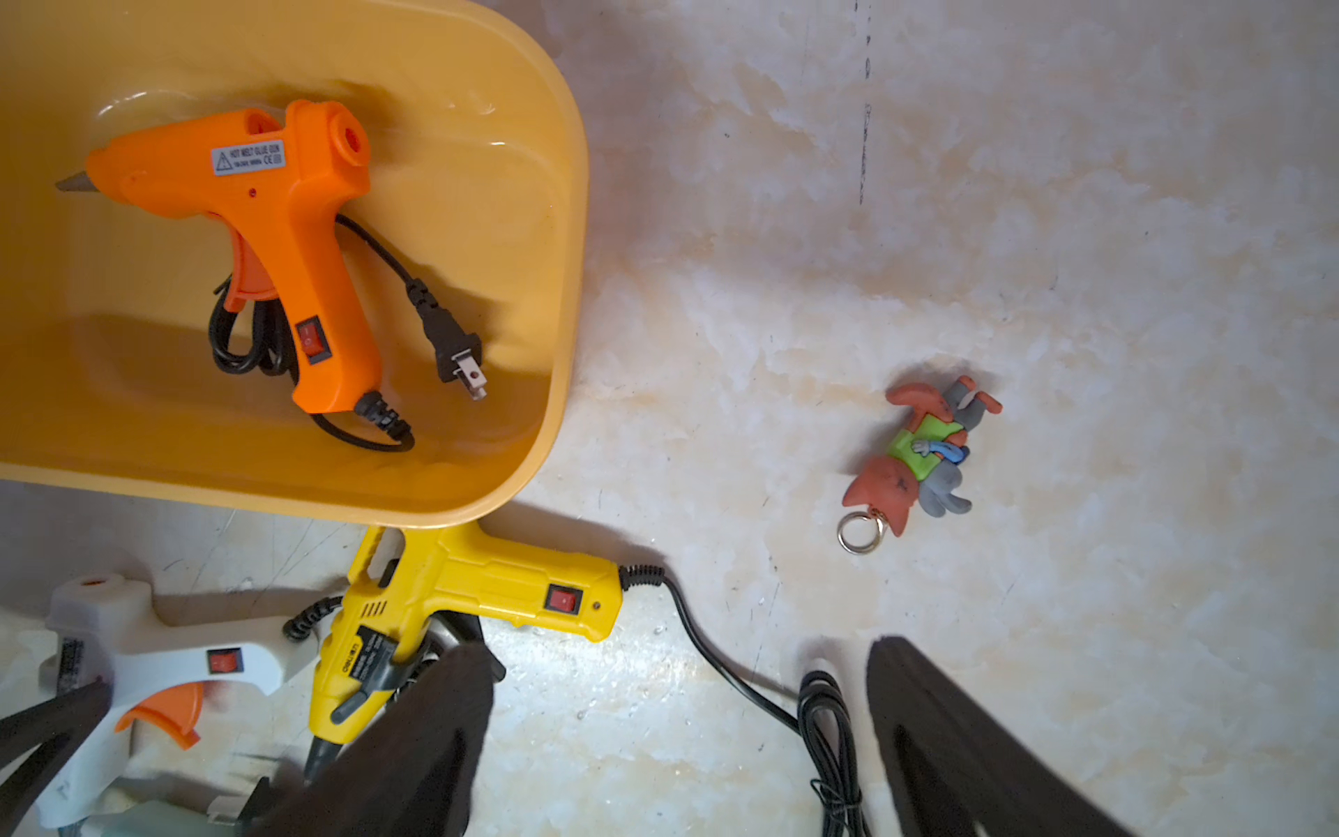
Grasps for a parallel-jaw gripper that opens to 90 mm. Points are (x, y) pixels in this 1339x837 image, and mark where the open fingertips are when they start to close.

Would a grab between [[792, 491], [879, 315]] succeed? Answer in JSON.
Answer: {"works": false, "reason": "misses"}

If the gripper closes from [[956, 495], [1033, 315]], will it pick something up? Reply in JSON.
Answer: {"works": false, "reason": "finger_hits_object"}

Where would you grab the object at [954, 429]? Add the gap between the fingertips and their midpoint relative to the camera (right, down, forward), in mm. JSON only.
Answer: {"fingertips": [[869, 419], [976, 485]], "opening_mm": 63, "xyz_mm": [124, 18, 231]}

